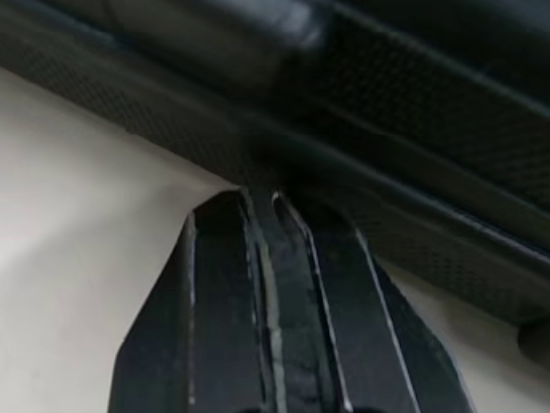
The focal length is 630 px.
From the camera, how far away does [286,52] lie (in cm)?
6.3

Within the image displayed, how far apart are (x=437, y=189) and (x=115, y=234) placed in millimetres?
48

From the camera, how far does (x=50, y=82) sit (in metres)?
0.093

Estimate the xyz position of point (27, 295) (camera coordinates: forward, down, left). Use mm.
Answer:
(91, 13, 37)

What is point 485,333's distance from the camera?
0.109m

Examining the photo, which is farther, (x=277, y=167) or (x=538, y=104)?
(x=277, y=167)

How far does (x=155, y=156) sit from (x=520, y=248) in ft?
0.185

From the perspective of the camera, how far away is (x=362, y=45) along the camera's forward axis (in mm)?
65

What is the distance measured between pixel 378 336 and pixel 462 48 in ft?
0.095

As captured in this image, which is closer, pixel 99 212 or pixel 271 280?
pixel 271 280

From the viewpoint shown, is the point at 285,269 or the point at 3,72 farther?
the point at 3,72

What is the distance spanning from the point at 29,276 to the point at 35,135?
0.023 m

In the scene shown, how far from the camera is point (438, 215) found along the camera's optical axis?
8.2 centimetres

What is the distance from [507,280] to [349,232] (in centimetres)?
2.9

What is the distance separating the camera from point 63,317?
3.56 inches

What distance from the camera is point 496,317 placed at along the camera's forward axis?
0.359 feet

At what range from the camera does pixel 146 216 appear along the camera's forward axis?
98 millimetres

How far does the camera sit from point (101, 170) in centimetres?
10.0

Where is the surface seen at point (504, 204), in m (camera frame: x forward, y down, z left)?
(0.077, 0.000, -0.027)

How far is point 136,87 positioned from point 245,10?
2.4 cm

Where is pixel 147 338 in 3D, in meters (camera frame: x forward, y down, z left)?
(0.060, 0.013, 0.012)
